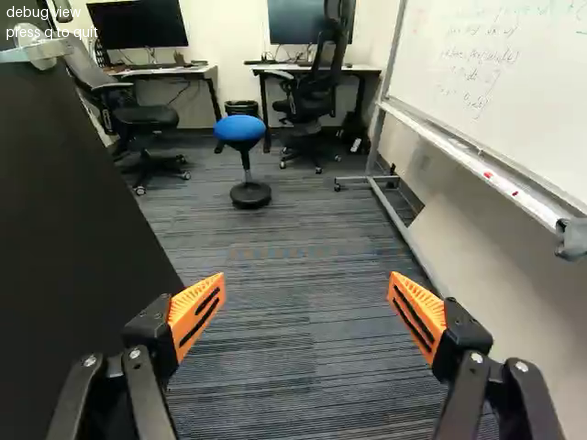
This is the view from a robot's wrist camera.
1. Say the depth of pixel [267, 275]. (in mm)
1201 mm.
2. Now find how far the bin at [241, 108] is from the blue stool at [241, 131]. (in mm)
1459 mm.
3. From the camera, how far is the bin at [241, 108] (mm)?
2472 mm.
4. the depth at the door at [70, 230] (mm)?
444 mm.
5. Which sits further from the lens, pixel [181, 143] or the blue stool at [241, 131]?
Pixel [181, 143].
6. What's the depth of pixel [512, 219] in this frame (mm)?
802 mm.
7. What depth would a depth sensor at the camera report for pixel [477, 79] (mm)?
748 mm.
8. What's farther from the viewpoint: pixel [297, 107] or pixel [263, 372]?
Pixel [297, 107].
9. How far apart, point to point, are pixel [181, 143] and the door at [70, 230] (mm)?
2620 mm.
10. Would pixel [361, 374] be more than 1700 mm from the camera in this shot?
No.
